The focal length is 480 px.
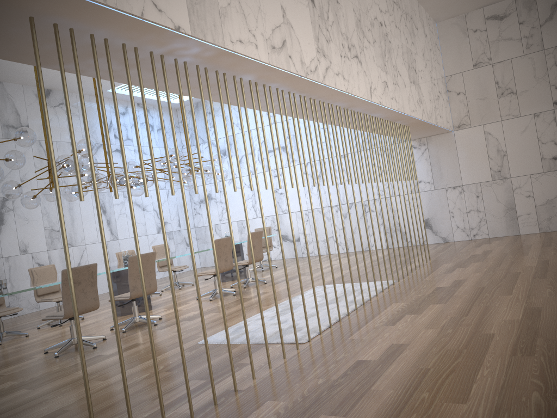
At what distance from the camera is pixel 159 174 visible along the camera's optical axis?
14034 millimetres

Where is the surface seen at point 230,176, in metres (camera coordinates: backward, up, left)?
(-14.21, 0.95, 1.42)

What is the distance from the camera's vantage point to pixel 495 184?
10.6m

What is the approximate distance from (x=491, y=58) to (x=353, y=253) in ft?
17.8

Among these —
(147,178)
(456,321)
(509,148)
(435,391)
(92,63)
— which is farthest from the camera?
(509,148)

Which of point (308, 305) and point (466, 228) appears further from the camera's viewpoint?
point (466, 228)

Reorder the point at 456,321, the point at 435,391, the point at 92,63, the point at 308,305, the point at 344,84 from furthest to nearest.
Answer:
the point at 308,305, the point at 344,84, the point at 456,321, the point at 92,63, the point at 435,391

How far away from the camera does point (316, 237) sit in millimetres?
4980

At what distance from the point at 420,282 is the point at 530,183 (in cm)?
516

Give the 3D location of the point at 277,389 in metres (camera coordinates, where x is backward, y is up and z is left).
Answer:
(-3.43, -1.28, 0.01)

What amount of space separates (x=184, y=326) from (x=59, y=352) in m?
1.48

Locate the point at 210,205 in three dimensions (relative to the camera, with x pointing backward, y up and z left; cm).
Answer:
(-1465, 11, 206)

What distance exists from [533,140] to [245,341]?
825cm

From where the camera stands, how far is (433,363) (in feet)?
11.4

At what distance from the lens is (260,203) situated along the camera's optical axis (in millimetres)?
4161

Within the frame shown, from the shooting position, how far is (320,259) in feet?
16.3

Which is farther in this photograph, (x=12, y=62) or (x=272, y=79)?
(x=12, y=62)

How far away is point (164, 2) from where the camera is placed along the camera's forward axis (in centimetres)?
304

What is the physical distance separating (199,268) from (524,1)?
1090 centimetres

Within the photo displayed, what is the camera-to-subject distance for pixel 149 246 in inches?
524

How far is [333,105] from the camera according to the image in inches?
243

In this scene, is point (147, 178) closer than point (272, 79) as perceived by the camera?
No

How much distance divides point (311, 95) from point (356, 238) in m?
7.37
